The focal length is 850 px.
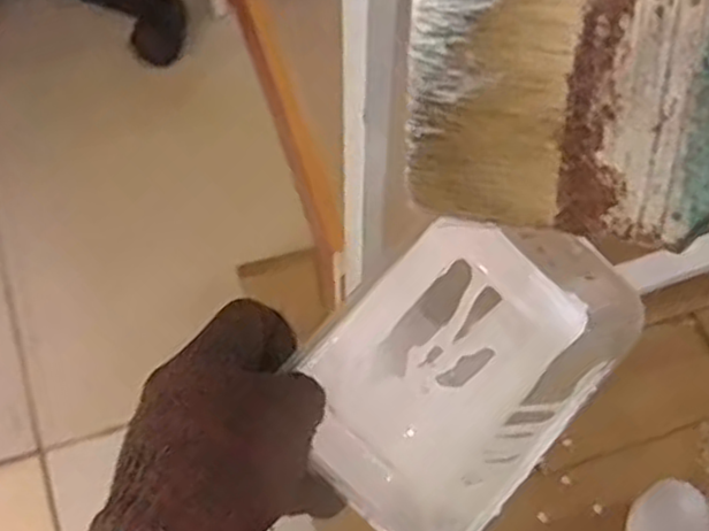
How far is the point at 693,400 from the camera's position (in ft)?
2.776

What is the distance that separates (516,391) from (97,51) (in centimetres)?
78.4

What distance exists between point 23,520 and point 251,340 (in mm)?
586

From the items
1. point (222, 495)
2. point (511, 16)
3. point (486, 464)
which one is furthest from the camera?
point (486, 464)

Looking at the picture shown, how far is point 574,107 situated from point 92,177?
2.547 ft

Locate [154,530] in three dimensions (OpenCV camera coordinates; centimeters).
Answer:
(-7.1, 9.4, 29.0)

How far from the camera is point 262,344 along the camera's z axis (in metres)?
0.363

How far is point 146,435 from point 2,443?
1.014 metres

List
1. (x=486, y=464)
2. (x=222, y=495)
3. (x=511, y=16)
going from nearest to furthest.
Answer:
(x=511, y=16)
(x=222, y=495)
(x=486, y=464)

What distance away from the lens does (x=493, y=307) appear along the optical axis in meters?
0.449

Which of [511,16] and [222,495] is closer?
[511,16]

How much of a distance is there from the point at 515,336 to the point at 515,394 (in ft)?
0.104

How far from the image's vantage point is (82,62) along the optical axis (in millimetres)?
1036

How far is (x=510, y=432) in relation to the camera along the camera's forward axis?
1.364 ft

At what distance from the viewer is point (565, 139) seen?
286mm

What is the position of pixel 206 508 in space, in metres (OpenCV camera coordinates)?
(-0.053, 0.089, 0.298)

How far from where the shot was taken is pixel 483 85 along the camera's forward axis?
0.944 feet

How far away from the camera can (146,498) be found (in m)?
0.299

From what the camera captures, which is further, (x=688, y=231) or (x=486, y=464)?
(x=486, y=464)

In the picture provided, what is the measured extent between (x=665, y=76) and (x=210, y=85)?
2.586 ft

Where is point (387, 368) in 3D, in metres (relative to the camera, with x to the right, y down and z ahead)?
(0.017, 0.054, 0.426)

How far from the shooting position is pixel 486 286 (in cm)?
44.7
